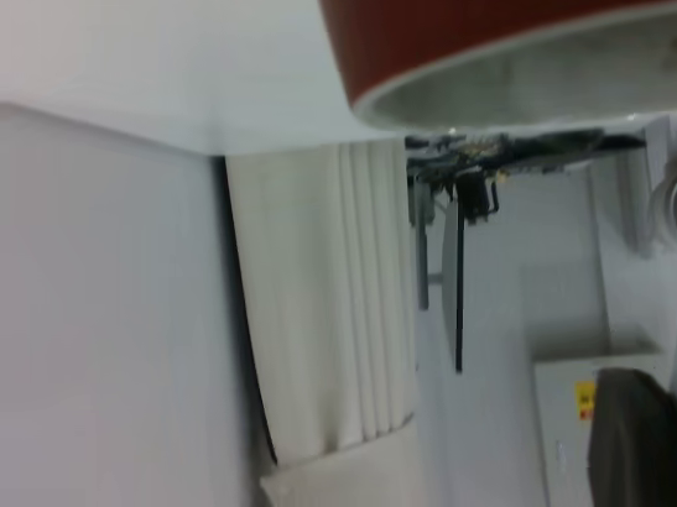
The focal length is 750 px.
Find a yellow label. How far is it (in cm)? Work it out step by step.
Position in the image: (584, 388)
Endpoints: (586, 381), (586, 419)
Span in pixels = 419 - 381 = 38 px
Actual span ~ 12.2 cm
Distance from the camera = focal length * actual span / span in pixels = 750 * 12.2 / 38 = 240.8 cm
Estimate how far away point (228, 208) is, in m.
0.77
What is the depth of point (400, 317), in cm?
78.0
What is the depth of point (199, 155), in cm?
70.6
